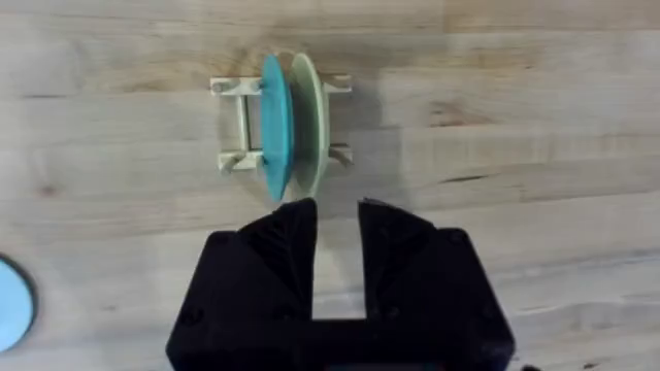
(1) Of point column 58, row 79 and point column 629, row 276, which is a longer way from the camera?
Solution: Point column 629, row 276.
(2) What is the true 3D distance from point column 341, row 108 to point column 146, row 250?
Solution: Roughly 0.238 metres.
(3) i need the depth for point column 520, row 36
Solution: Its depth is about 0.379 metres.
(4) Distance from camera to point column 341, row 108: does it exceed 0.67 metres? (yes/no)
Solution: no
(5) distance from camera to point column 367, row 77?
Solution: 0.365 metres, roughly.
(6) How far is point column 146, row 250 from me, looking through this camera?
Solution: Around 0.372 metres.
(7) Can you measure point column 367, row 77 to point column 139, row 234?
Solution: Estimated: 0.269 metres.
(8) How far is point column 139, row 234 from me, looking through this camera?
Solution: It's roughly 0.368 metres from the lens.
